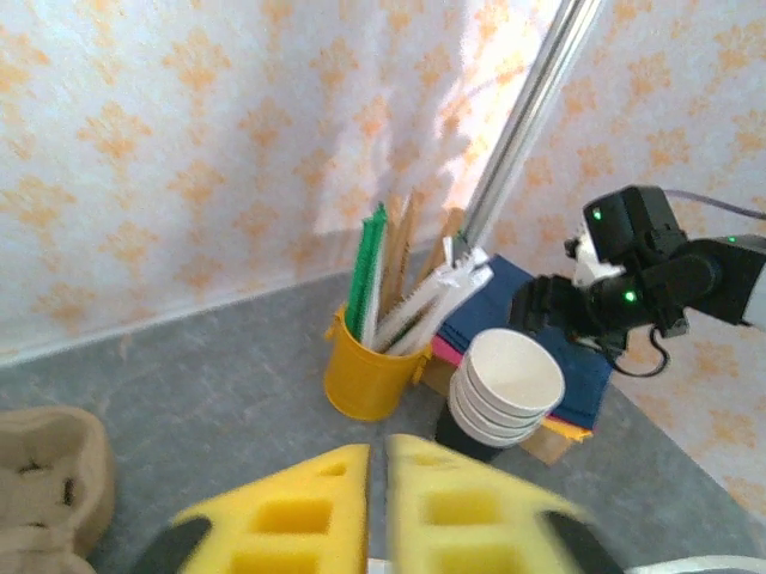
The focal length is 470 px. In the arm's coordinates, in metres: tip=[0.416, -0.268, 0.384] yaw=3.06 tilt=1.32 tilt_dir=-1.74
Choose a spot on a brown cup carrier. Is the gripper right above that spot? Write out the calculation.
Brown cup carrier: pixel (56, 460)
Going straight down, the gripper lands: below the image
Gap right in the image ≈ -0.177 m
Gap up in the image ≈ 0.140 m
Image right, in the arm's axes = (cos(yaw), sin(yaw)) = (cos(3.06), sin(3.06)) = (-0.997, 0.082)
Image up, in the arm's axes = (-sin(yaw), cos(yaw)) = (-0.082, -0.997)
Move = gap right × image right + gap up × image up = -0.177 × (-0.997, 0.082) + 0.140 × (-0.082, -0.997) = (0.165, -0.154) m
Goal = tip + move = (0.416, -0.268) + (0.165, -0.154) = (0.581, -0.422) m
Distance to move = √(0.165² + (-0.154)²) = 0.226 m
Lined up (within 0.02 m)? 0.226 ≥ 0.02, so no
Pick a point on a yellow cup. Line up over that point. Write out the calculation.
Yellow cup: pixel (365, 382)
Going straight down, the gripper lands: below the image
Gap right in the image ≈ 0.067 m
Gap up in the image ≈ 0.252 m
Image right, in the arm's axes = (cos(yaw), sin(yaw)) = (cos(3.06), sin(3.06)) = (-0.997, 0.082)
Image up, in the arm's axes = (-sin(yaw), cos(yaw)) = (-0.082, -0.997)
Move = gap right × image right + gap up × image up = 0.067 × (-0.997, 0.082) + 0.252 × (-0.082, -0.997) = (-0.087, -0.246) m
Goal = tip + move = (0.416, -0.268) + (-0.087, -0.246) = (0.329, -0.514) m
Distance to move = √((-0.087)² + (-0.246)²) = 0.261 m
Already lined up (within 0.02 m)? 0.261 ≥ 0.02, so no
